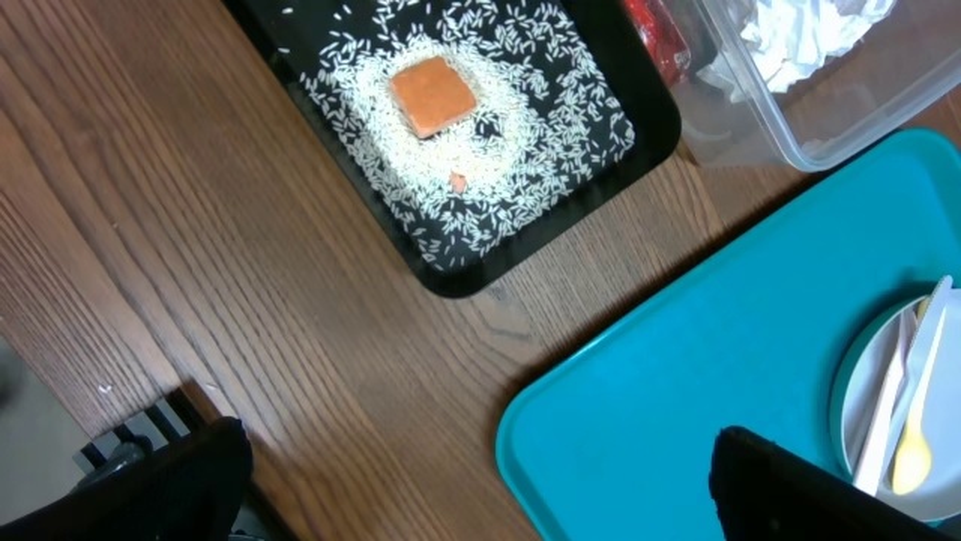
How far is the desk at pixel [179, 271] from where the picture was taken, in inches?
11.5 in
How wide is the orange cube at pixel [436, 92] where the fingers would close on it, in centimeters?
3.9 cm
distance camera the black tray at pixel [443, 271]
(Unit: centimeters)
31.7 cm
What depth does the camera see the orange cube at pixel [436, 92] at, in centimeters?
28.2 cm
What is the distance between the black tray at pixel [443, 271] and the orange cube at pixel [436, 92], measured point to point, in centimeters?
10.9 cm
